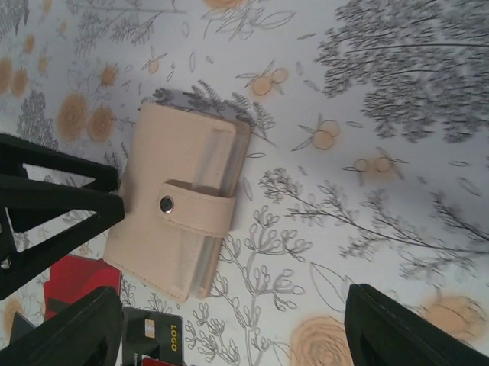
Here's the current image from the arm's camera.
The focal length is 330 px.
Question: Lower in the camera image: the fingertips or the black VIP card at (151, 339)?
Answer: The black VIP card at (151, 339).

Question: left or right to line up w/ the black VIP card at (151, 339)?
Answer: Left.

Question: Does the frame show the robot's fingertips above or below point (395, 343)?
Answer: Above.

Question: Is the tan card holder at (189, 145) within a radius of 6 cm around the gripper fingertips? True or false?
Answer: False.

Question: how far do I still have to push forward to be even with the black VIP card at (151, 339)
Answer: 7.3 cm.

